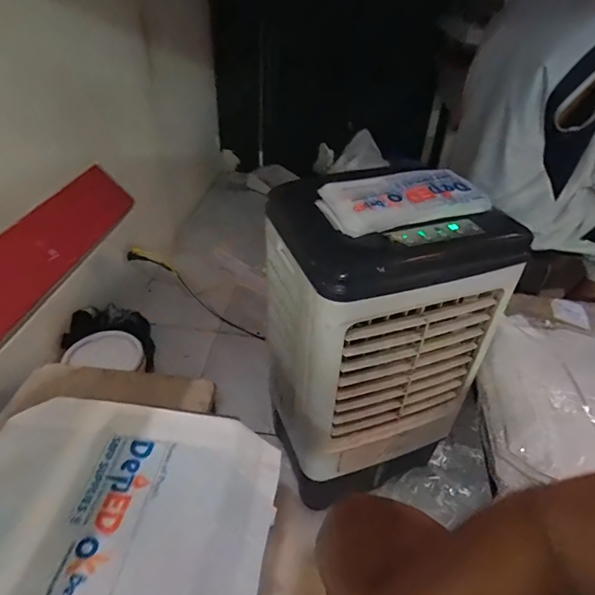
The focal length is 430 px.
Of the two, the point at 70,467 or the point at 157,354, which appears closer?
the point at 70,467

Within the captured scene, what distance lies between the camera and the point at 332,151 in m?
2.34

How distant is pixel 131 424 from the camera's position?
2.038ft

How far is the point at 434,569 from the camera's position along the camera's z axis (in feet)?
1.08

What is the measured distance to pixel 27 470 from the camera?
55.8 centimetres

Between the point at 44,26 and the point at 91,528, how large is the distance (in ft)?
5.33

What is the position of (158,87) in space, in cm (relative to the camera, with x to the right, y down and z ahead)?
(-54.9, -82.8, 167.9)

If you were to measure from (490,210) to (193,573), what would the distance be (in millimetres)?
684

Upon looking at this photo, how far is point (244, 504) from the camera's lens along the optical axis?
0.56 metres

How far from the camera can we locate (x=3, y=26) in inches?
55.22

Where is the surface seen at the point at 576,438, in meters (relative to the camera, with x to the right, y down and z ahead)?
(0.496, 0.251, 0.754)

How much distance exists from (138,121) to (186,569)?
5.202ft

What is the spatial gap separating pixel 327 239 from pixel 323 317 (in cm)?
11.9

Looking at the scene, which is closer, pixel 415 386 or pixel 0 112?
pixel 415 386

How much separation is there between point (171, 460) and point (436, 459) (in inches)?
34.14

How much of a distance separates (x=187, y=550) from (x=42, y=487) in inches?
8.28

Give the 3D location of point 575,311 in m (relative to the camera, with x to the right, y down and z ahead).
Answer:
(0.763, 0.038, 1.166)

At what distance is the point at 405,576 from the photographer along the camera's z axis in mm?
340

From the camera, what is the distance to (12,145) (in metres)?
1.56

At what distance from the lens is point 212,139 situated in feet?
7.38

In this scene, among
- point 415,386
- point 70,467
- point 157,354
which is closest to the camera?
point 70,467

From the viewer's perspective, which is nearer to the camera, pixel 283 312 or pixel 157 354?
pixel 283 312

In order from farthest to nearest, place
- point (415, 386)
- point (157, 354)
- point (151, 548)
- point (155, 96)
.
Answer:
point (155, 96), point (157, 354), point (415, 386), point (151, 548)
